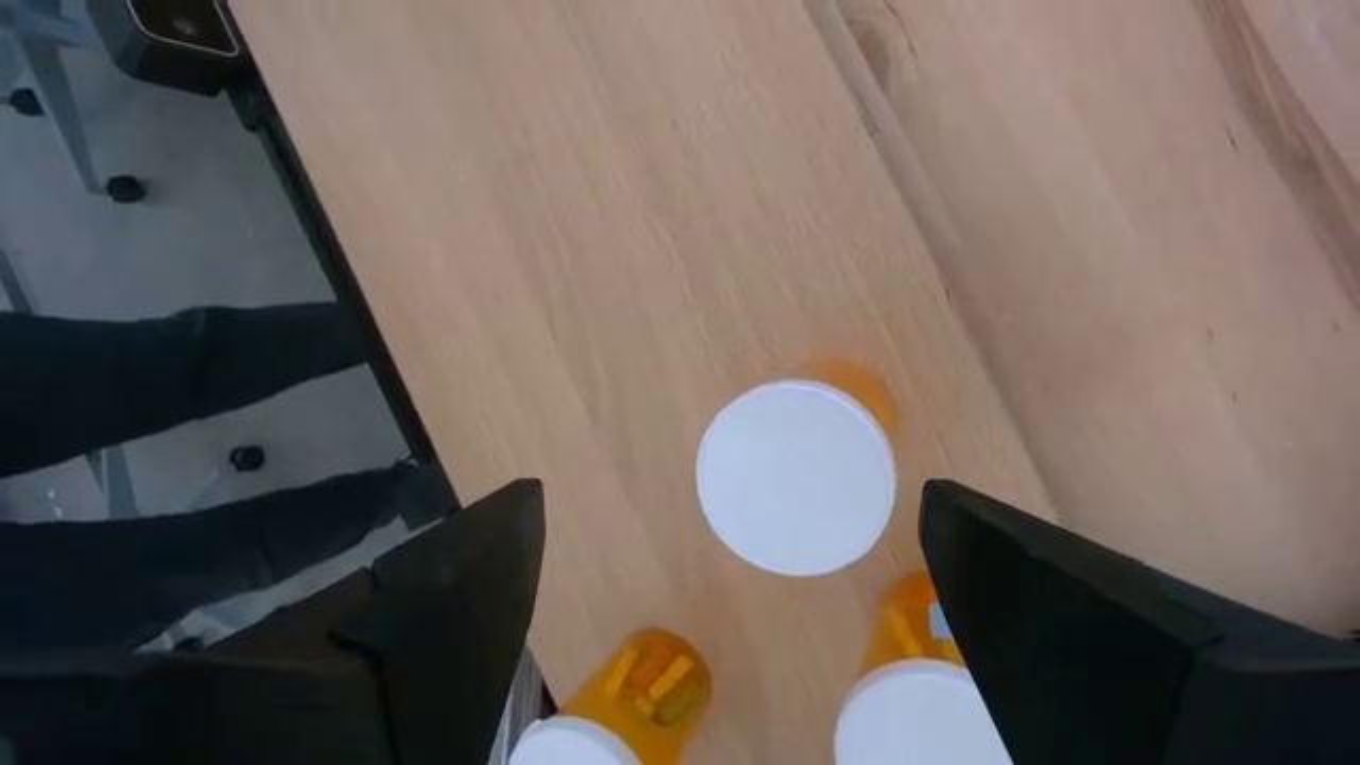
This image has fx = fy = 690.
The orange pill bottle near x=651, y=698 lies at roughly 22.7 cm from the camera.
